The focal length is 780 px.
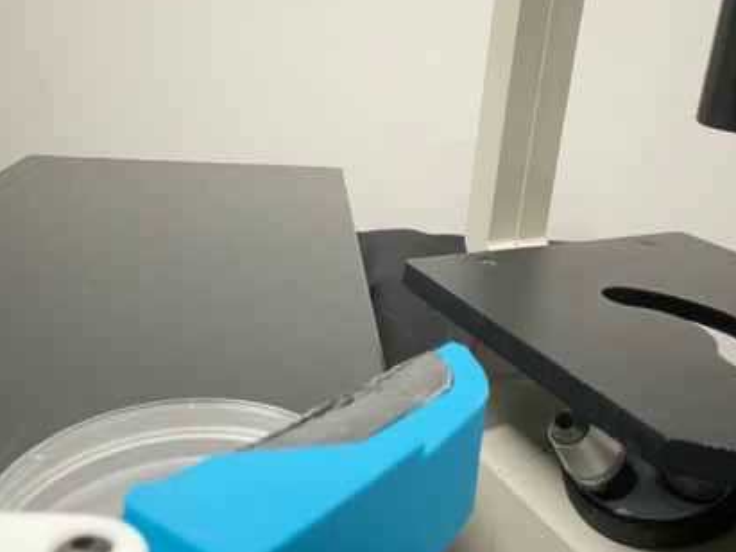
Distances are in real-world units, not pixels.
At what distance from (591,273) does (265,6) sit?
0.698 m

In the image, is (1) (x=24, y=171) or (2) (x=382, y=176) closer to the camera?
(1) (x=24, y=171)

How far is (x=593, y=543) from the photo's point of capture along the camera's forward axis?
31.7 cm

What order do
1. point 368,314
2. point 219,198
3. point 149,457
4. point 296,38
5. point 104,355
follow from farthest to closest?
point 296,38, point 219,198, point 368,314, point 104,355, point 149,457

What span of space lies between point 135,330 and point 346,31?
2.289ft

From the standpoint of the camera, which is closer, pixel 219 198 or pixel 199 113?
pixel 219 198

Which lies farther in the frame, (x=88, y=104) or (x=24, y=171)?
(x=88, y=104)

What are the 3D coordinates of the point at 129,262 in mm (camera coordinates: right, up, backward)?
(-124, 7, -407)

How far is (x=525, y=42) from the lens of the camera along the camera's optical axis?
0.382m

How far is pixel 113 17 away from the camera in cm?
94.0

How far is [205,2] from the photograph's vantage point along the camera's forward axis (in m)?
0.933

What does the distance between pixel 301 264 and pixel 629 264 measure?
0.167 metres

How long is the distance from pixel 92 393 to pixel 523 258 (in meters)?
0.201

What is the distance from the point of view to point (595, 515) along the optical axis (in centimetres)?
31.8

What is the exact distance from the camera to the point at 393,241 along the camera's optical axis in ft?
3.306

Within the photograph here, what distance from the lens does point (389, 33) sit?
37.27 inches

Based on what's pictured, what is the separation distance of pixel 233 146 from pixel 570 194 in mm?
435

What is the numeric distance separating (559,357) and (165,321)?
0.170 meters

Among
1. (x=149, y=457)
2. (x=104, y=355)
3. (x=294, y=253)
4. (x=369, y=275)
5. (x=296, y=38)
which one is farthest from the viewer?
(x=296, y=38)

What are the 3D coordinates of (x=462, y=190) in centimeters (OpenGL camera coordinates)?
(12.6, 11.3, -103.2)

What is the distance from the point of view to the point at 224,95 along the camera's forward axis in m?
0.975

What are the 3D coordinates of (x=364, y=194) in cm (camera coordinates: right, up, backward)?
(-0.5, 10.8, -102.6)

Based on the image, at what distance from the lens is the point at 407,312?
68.2 centimetres
